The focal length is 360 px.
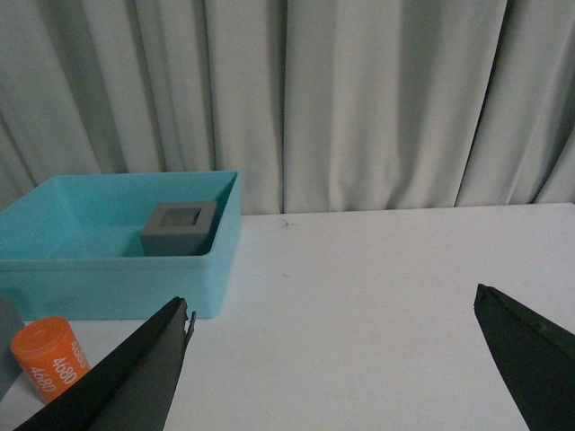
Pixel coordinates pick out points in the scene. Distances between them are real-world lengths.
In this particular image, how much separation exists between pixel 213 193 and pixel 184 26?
251 millimetres

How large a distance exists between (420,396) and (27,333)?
384 millimetres

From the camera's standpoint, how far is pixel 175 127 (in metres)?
0.562

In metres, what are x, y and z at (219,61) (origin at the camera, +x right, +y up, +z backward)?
(-0.096, 0.223, -0.501)

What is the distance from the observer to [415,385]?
1.205 ft

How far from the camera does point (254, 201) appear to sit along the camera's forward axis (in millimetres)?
656

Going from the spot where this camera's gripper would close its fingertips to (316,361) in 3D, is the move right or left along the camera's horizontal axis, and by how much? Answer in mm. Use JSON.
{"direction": "right", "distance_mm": 24}

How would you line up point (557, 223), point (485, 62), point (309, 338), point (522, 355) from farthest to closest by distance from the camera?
point (557, 223) > point (485, 62) > point (309, 338) > point (522, 355)

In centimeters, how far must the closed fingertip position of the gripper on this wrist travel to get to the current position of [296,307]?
37.9

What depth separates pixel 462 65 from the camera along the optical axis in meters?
0.515

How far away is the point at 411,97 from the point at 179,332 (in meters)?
0.565

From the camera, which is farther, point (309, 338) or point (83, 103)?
point (83, 103)

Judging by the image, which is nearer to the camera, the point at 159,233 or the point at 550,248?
the point at 159,233

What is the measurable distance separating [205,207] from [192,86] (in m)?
0.178

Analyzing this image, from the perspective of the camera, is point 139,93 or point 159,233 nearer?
point 159,233

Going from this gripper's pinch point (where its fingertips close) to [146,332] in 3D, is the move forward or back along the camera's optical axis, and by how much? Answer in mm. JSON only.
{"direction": "back", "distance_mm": 18}

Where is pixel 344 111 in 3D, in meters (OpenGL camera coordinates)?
(0.089, 0.171, -0.564)

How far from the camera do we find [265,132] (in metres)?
0.582

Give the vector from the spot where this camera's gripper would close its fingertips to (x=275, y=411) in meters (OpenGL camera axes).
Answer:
(-0.020, -0.165, -0.247)

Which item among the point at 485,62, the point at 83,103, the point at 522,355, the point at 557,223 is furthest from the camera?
the point at 557,223

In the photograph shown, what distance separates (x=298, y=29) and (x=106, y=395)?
517mm

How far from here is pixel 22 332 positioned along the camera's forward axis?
0.330 metres

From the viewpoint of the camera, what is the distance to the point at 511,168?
2.035ft

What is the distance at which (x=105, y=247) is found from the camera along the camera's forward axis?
592 millimetres

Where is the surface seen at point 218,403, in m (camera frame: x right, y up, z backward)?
(-0.069, -0.184, -0.356)

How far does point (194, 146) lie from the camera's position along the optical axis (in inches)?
22.74

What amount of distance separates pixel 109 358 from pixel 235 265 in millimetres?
476
